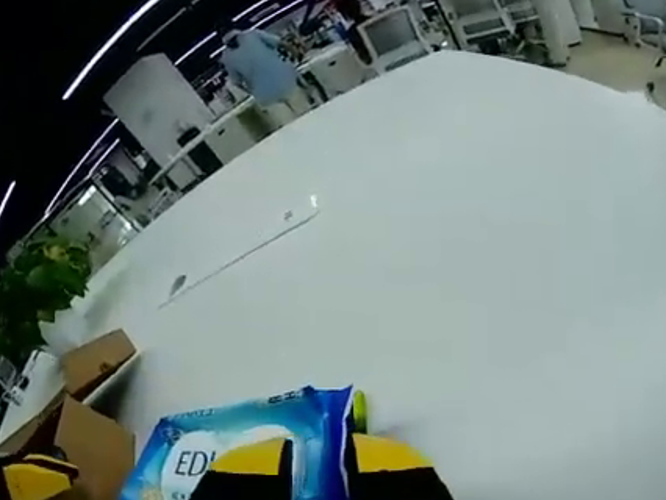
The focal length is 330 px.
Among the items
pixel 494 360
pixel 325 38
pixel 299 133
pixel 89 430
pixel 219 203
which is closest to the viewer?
pixel 494 360

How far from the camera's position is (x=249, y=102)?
2884 mm

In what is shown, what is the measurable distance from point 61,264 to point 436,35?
3.294 m

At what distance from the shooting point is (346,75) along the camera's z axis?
2546 millimetres

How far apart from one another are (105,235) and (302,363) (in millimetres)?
5922

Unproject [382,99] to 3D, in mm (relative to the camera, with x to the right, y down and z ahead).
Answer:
(103, -315, 628)

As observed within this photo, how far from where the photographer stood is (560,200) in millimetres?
217

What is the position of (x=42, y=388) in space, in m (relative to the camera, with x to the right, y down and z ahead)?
(-0.851, 0.370, 0.617)

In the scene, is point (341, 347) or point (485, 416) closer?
point (485, 416)

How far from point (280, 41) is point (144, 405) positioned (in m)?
2.655

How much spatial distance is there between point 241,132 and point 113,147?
12.433ft

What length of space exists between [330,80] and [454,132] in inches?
101.21

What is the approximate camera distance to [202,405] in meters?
0.252

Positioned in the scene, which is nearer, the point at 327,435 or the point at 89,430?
the point at 327,435

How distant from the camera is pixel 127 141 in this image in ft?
16.059

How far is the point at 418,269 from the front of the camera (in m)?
0.245

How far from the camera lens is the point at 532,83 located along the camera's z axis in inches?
15.22

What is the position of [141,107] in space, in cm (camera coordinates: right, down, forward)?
(-313.8, -253.7, 450.9)

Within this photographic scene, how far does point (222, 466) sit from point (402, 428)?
115 millimetres

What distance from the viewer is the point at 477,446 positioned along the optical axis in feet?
0.434

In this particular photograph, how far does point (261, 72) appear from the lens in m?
2.259

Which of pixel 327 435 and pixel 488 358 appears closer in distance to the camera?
pixel 327 435

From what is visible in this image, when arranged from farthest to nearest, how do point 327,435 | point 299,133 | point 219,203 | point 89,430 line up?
point 299,133
point 219,203
point 89,430
point 327,435
